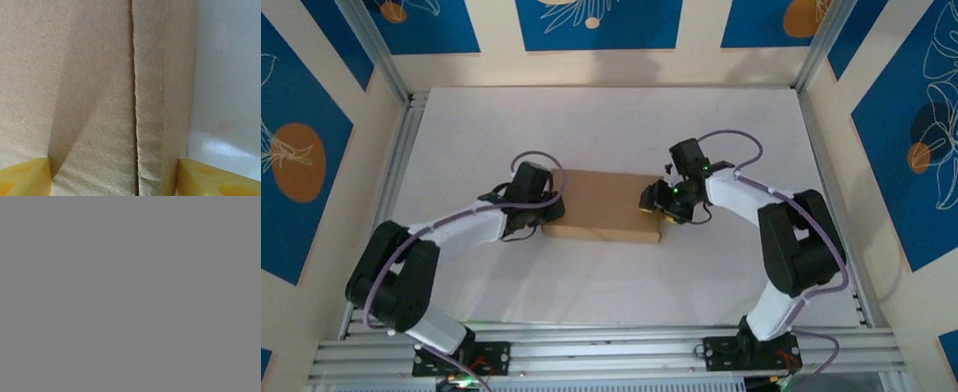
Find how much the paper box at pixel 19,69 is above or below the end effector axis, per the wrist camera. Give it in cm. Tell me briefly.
Roughly 4.0 centimetres up.
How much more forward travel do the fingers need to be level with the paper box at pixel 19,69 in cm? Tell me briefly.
1.6 centimetres forward.
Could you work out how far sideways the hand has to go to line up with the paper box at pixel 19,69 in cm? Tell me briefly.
4.0 centimetres to the left, more or less.
